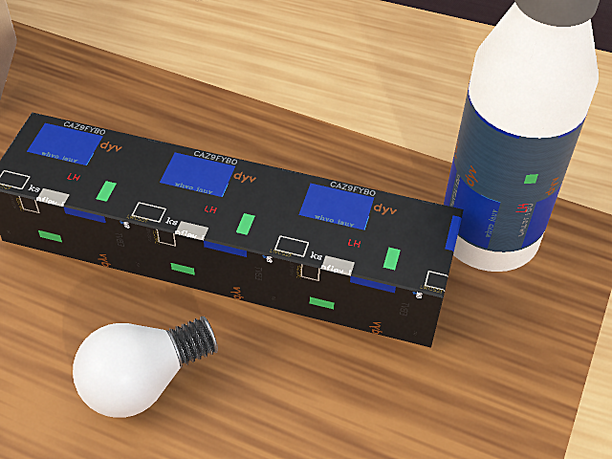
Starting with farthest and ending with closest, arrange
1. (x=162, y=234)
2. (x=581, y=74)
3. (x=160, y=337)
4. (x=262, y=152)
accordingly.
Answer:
(x=262, y=152)
(x=162, y=234)
(x=160, y=337)
(x=581, y=74)

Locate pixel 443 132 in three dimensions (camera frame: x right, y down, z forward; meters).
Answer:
(0.072, -0.051, 0.488)

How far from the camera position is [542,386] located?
15.57 inches

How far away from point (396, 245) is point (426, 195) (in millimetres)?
77

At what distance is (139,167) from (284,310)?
0.090 metres

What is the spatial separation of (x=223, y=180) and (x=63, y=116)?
0.125m

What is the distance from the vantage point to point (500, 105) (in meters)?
0.358

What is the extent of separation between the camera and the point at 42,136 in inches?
16.73

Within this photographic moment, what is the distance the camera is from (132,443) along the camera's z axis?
0.375m

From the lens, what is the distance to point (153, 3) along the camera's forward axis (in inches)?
21.60

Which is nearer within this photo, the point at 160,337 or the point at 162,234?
the point at 160,337

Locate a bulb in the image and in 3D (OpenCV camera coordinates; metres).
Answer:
(136, 363), at (-0.065, 0.052, 0.359)

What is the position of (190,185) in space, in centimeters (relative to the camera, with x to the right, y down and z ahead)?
(-5.0, -1.9, 40.9)

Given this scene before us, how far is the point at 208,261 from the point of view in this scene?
1.318 ft

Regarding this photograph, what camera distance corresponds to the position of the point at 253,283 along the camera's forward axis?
405mm

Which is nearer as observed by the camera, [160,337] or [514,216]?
[160,337]

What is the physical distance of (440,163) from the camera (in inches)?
18.65

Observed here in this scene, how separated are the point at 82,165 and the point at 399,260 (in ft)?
0.480
